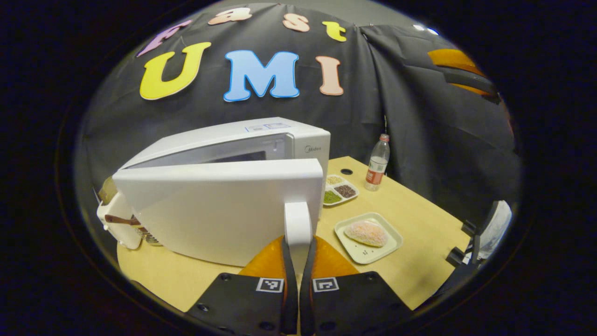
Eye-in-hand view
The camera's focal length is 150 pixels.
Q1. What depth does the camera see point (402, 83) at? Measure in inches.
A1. 23.5 in

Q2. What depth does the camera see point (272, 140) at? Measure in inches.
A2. 9.8 in

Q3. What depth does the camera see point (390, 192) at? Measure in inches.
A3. 19.5 in

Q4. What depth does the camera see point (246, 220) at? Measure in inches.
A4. 5.2 in

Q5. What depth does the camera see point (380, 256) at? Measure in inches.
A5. 10.2 in

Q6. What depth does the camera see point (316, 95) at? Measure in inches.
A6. 27.1 in

